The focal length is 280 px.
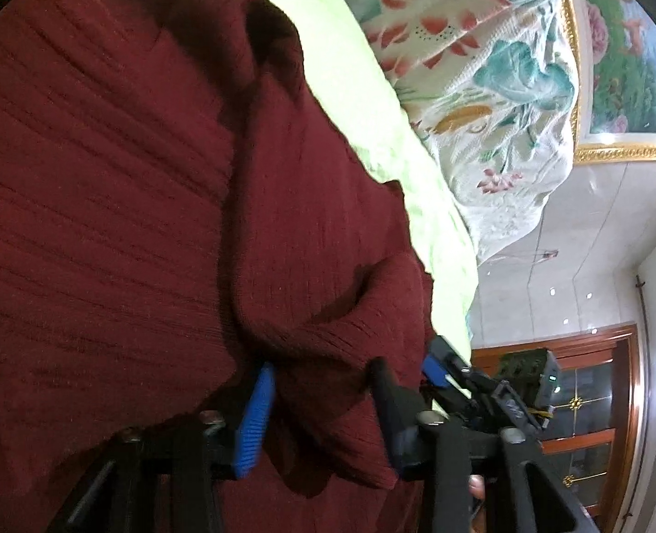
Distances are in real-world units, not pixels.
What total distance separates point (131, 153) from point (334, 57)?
0.231 metres

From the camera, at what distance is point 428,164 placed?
472mm

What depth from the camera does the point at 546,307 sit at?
4.687 ft

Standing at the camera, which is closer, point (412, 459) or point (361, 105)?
point (412, 459)

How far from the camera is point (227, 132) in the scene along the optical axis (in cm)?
12.1

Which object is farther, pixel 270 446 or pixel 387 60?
pixel 387 60

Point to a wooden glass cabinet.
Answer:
(592, 395)

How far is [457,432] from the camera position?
6.4 centimetres

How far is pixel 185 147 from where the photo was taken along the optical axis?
0.323 feet

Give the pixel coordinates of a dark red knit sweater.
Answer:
(98, 220)

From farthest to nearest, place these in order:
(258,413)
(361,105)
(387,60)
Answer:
(387,60), (361,105), (258,413)

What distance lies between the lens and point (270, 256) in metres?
0.130

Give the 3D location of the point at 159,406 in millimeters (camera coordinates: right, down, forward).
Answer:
(-58, 47, 77)

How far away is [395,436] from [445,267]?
19.32 inches

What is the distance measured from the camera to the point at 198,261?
102mm

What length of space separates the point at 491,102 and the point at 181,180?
1.650ft

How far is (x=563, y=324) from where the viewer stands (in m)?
1.392

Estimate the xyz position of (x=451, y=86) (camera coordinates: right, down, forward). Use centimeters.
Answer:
(18.5, -27.5, 33.9)

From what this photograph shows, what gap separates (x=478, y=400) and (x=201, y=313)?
0.213 meters

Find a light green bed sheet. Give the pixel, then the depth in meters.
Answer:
(375, 118), 0.298 meters
